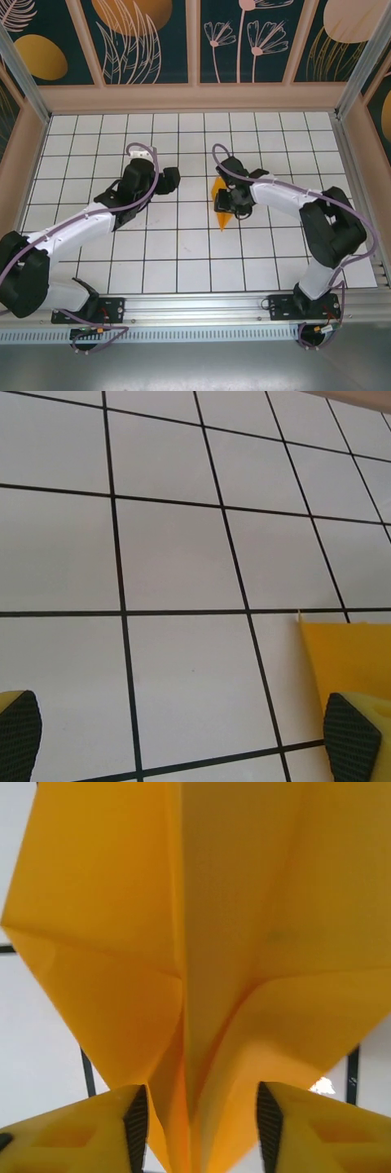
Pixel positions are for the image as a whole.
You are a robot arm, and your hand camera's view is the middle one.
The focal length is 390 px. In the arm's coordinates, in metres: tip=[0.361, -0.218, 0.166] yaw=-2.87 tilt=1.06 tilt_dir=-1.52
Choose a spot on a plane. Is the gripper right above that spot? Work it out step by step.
Plane: pixel (347, 655)
Where the gripper would land: (75, 764)
Offset right in the picture ~ 0.205 m
Offset up in the picture ~ 0.086 m
Picture right, in the arm's axes = (cos(yaw), sin(yaw)) = (cos(-2.87), sin(-2.87)) = (-0.963, -0.268)
Picture up, in the arm's axes = (-sin(yaw), cos(yaw)) = (0.268, -0.963)
Move = offset right * picture right + offset up * picture up = 0.205 * (-0.963, -0.268) + 0.086 * (0.268, -0.963) = (-0.174, -0.138) m
Goal = tip + move = (0.361, -0.218) + (-0.174, -0.138) = (0.187, -0.356) m
Distance to move = sqrt((-0.174)**2 + (-0.138)**2) = 0.222 m
Lined up (within 0.02 m)? 0.222 >= 0.02, so no
